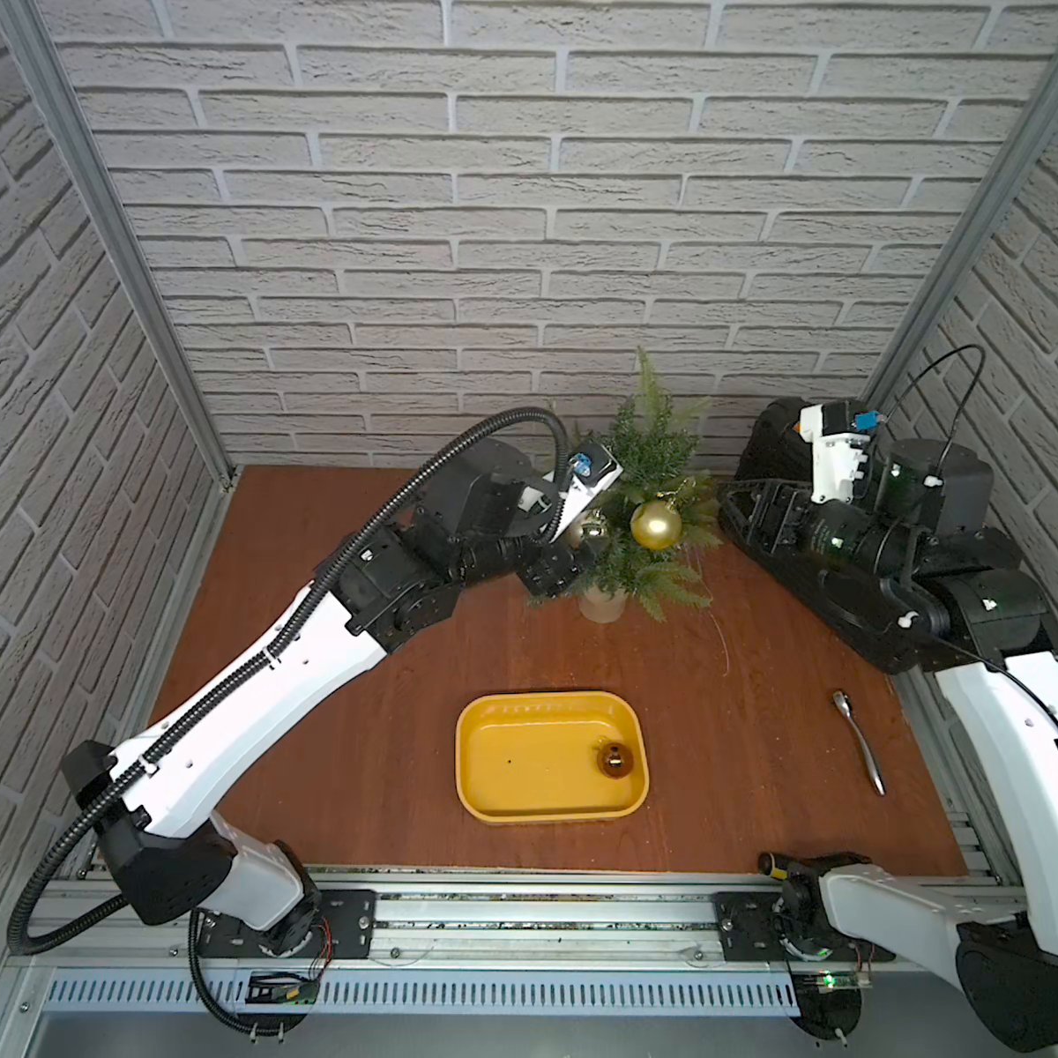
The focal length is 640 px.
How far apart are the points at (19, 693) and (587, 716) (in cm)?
71.0
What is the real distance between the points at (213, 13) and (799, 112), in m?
0.704
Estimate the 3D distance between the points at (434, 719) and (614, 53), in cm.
87.7
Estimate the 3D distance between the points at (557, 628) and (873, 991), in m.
0.576
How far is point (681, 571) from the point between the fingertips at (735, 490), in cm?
18.7
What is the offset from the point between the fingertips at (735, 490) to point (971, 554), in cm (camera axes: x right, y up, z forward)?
10.4, -6.1, -19.3
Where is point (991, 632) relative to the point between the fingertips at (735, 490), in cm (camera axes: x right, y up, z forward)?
8.3, -11.3, -24.1
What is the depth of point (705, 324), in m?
1.038
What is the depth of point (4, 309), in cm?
70.6
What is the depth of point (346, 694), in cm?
94.9
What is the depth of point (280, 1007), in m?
0.720
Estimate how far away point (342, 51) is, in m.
0.744
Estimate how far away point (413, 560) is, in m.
0.461
